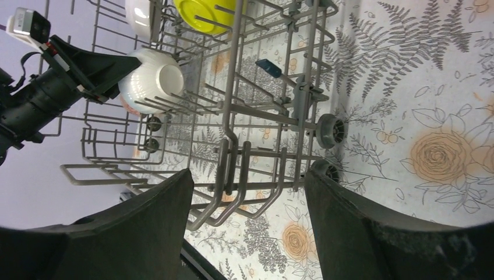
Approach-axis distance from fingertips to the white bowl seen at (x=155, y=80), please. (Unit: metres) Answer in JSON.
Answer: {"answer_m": 0.261}
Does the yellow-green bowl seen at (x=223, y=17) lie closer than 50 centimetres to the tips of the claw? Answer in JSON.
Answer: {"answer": true}
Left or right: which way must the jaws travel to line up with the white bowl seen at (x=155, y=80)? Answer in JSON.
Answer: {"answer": "left"}
